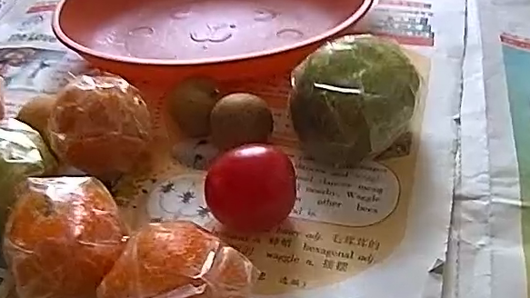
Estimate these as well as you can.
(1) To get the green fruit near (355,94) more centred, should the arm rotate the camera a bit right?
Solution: yes
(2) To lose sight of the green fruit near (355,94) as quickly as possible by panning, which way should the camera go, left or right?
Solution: left
